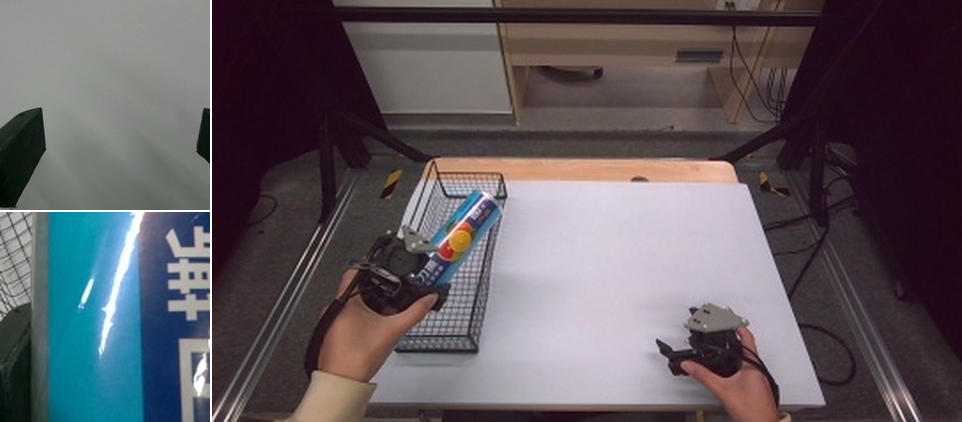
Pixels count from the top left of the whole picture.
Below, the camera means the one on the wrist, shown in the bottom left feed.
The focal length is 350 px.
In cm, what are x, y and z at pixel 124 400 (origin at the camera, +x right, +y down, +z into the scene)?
(0.3, 1.4, 5.8)

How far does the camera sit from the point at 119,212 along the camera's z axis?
6.0 cm

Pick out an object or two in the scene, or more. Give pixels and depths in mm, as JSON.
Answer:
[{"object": "box", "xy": [169, 312], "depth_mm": 58}]

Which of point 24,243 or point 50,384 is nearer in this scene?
point 50,384

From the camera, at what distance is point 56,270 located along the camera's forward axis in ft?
0.209

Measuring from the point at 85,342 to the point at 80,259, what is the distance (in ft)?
0.048

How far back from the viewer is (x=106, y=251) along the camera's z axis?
60mm

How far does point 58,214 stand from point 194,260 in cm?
2.6

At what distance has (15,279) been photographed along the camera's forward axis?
0.987 ft

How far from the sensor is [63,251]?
63mm

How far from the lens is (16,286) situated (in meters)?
0.300

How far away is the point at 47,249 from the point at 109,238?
13mm

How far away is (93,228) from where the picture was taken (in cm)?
6.1

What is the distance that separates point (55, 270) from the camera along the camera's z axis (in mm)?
64

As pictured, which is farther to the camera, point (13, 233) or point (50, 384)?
point (13, 233)

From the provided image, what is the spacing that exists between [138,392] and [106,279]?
20 mm

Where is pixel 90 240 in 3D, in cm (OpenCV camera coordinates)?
(-0.3, -1.4, 6.1)
